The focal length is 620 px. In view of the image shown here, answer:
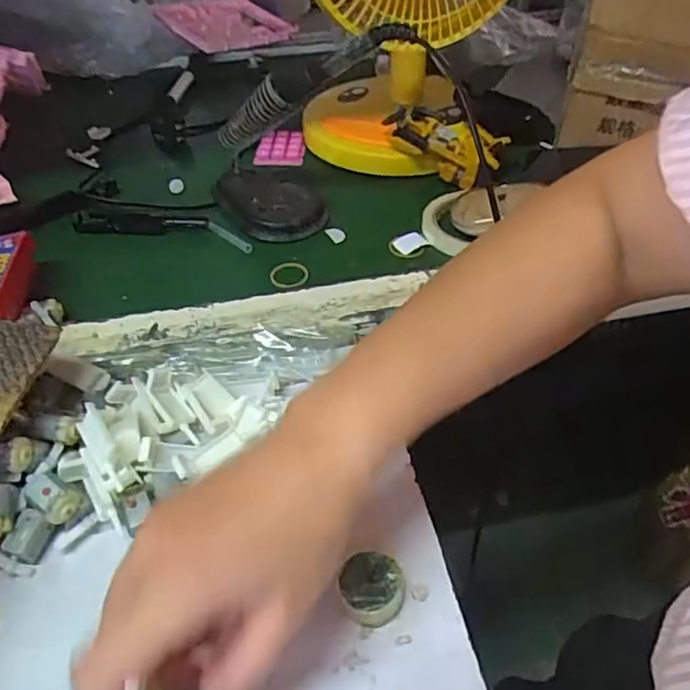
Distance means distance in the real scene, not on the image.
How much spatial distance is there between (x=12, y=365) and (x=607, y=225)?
33.3 cm

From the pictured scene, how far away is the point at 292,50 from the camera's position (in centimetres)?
85.2

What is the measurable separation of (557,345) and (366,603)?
167 mm

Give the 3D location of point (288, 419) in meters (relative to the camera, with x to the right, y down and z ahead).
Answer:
(-0.025, 0.033, 0.277)

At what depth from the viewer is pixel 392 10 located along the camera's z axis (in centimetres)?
52.1

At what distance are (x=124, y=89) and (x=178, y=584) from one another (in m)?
0.697

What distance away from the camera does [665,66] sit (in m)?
0.523

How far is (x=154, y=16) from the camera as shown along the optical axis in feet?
2.571

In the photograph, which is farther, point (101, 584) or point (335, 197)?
point (335, 197)

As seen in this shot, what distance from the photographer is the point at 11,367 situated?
354 mm

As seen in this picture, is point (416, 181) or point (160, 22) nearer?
point (416, 181)

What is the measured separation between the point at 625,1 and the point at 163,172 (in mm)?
434

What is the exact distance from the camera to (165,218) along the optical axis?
56.0 cm

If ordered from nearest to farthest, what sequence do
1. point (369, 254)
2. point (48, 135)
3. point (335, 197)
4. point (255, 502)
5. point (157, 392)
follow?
point (255, 502), point (157, 392), point (369, 254), point (335, 197), point (48, 135)

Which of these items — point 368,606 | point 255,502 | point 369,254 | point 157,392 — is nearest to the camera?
point 255,502

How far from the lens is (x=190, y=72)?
0.787 m

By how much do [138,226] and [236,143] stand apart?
116 millimetres

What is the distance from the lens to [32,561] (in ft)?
1.115

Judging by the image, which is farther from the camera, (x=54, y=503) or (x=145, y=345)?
(x=145, y=345)

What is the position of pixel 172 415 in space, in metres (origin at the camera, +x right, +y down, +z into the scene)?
(-0.108, 0.044, 0.386)

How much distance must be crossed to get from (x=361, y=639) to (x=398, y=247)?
0.318 meters

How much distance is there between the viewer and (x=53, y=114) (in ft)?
2.288

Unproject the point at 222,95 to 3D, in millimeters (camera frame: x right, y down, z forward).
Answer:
(-155, -315, 778)
